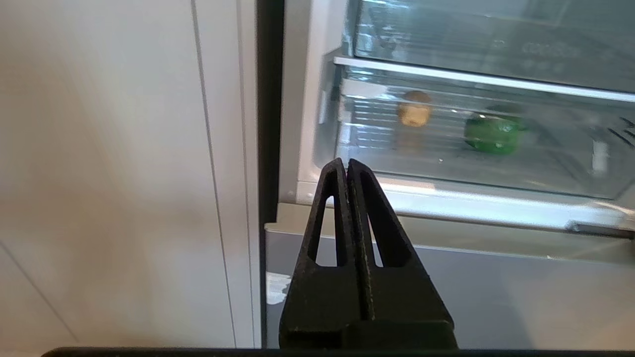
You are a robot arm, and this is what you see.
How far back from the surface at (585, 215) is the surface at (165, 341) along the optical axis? 35 centimetres
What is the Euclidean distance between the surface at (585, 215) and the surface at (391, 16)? 50 centimetres
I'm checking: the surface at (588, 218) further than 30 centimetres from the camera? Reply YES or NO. YES
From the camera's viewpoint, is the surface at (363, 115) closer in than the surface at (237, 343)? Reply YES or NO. YES
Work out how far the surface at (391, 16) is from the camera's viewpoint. 44 centimetres
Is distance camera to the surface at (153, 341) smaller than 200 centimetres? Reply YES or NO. YES
